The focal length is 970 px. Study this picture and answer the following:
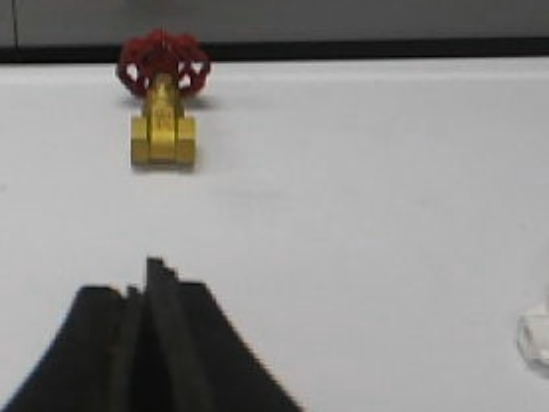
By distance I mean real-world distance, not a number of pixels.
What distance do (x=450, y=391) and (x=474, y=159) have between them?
6.41 inches

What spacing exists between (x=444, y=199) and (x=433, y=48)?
14.4 cm

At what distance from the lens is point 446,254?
18.81 inches

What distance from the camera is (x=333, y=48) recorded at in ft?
2.00

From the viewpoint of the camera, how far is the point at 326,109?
56.4cm

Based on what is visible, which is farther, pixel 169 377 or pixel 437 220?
pixel 437 220

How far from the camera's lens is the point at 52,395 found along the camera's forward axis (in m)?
0.09

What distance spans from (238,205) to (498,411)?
15.7 centimetres

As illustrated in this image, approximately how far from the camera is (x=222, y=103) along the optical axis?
0.56 meters

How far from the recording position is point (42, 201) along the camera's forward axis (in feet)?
1.58

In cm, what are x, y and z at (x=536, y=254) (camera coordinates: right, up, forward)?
(12.1, -2.2, 48.3)

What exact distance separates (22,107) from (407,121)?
219 millimetres

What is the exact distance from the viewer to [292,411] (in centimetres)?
9.2

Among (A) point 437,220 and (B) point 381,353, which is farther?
(A) point 437,220

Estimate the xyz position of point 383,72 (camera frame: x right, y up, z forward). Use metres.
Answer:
(0.065, 0.081, 0.599)

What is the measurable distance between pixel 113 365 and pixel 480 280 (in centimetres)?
38.1

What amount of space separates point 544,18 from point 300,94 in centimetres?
16.0

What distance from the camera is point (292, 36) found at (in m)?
0.60

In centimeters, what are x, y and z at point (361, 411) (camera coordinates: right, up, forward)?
(3.3, -8.0, 40.1)

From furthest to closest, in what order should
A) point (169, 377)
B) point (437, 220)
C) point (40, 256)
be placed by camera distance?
point (437, 220) → point (40, 256) → point (169, 377)

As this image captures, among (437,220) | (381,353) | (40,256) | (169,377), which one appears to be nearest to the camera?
(169,377)

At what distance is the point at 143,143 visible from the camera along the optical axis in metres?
0.50
